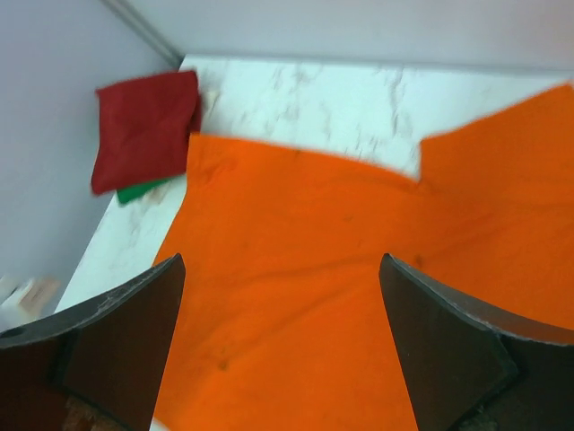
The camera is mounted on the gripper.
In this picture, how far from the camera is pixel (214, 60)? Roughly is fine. 694 millimetres
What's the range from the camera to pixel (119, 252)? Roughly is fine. 641 millimetres
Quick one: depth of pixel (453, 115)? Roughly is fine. 430 millimetres
